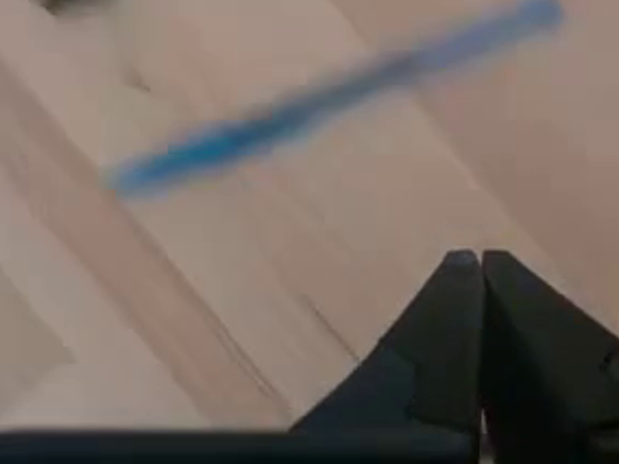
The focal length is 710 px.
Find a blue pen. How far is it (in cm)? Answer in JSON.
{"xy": [245, 138], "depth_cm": 22.6}
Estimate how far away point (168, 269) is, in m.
0.228
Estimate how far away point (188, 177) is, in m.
0.228
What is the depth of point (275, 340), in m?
0.225
